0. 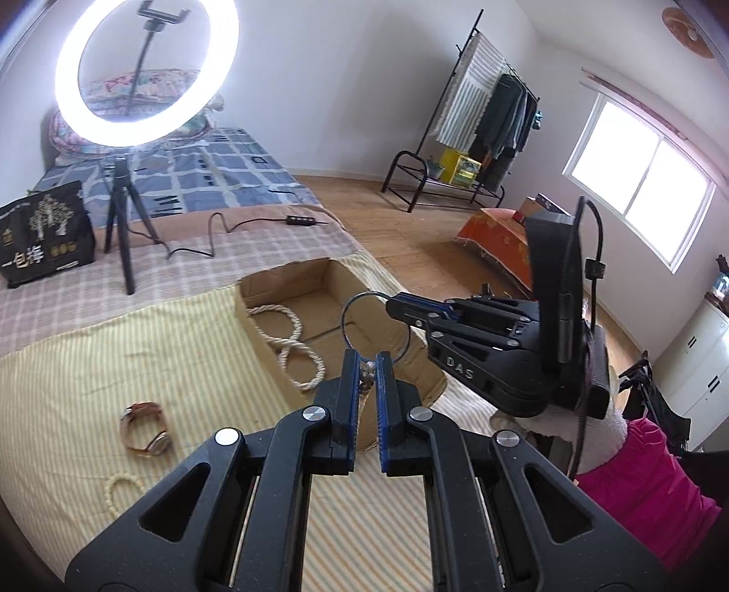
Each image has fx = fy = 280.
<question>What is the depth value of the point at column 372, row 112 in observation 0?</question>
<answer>172.0 cm</answer>
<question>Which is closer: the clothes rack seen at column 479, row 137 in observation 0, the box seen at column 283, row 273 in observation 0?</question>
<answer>the box</answer>
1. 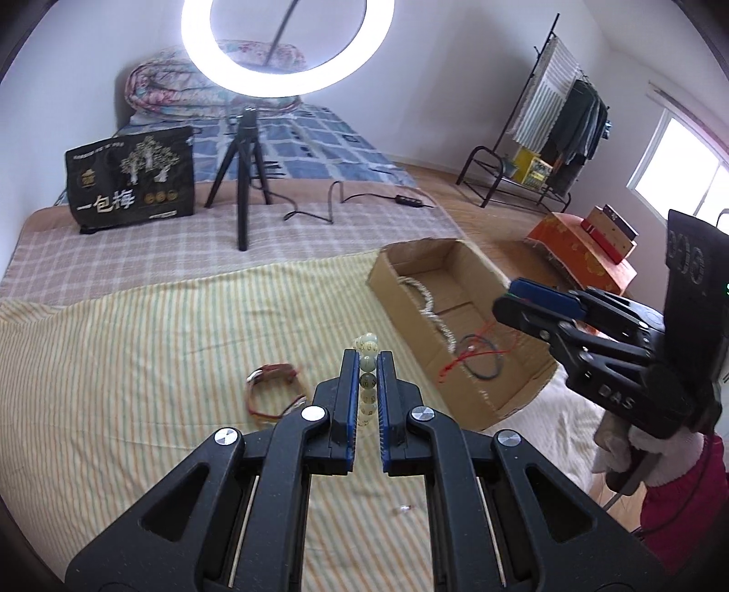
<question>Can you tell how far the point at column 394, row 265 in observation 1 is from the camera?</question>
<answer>40.0 cm</answer>
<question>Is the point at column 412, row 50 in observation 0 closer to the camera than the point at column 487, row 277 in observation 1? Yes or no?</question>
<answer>no</answer>
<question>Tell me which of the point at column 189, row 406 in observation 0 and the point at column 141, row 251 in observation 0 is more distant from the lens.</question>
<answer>the point at column 141, row 251 in observation 0</answer>
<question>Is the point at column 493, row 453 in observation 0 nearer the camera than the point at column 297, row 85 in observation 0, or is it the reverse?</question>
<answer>the point at column 493, row 453 in observation 0</answer>
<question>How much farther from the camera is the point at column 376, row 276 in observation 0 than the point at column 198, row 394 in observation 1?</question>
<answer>32.5 cm</answer>
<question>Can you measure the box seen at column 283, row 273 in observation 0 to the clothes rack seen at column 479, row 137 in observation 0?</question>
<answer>228.3 cm</answer>
